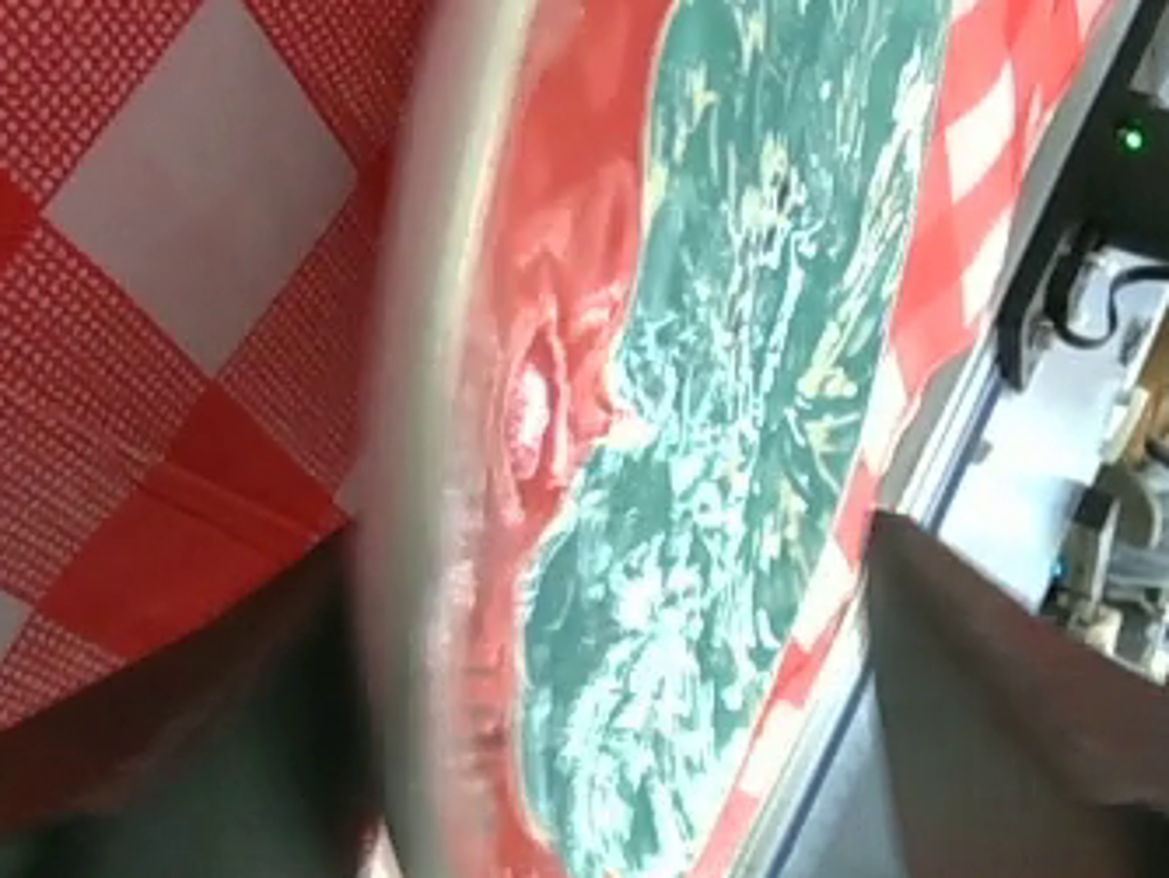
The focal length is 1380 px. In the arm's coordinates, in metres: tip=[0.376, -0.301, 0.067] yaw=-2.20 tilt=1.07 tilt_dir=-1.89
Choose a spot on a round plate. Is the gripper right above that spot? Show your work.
Round plate: pixel (680, 75)
Spot straight below the gripper: (329, 456)
Offset right in the picture ~ 0.054 m
Offset up in the picture ~ 0.032 m
Picture right, in the arm's axes = (cos(yaw), sin(yaw)) = (cos(-2.20), sin(-2.20)) = (-0.589, -0.808)
Picture up, in the arm's axes = (-sin(yaw), cos(yaw)) = (0.808, -0.589)
Move = offset right * picture right + offset up * picture up = 0.054 * (-0.589, -0.808) + 0.032 * (0.808, -0.589) = (-0.006, -0.062) m
Goal = tip + move = (0.376, -0.301) + (-0.006, -0.062) = (0.370, -0.363) m
Length of the move = sqrt((-0.006)**2 + (-0.062)**2) = 0.062 m
Lined up (within 0.02 m)? 0.062 >= 0.02, so no
